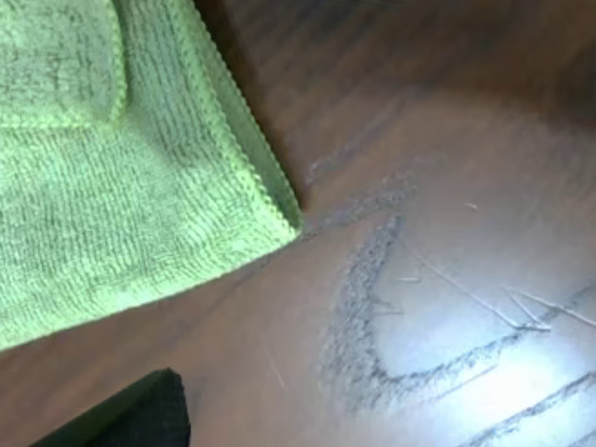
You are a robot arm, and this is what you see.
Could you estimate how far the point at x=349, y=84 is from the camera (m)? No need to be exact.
0.15 metres

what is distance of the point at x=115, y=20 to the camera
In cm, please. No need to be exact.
15 centimetres

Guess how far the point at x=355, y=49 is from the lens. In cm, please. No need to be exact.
15 centimetres

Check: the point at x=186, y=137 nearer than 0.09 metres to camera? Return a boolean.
False

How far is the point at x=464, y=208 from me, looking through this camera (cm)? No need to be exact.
15 centimetres

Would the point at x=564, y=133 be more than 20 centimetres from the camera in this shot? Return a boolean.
False

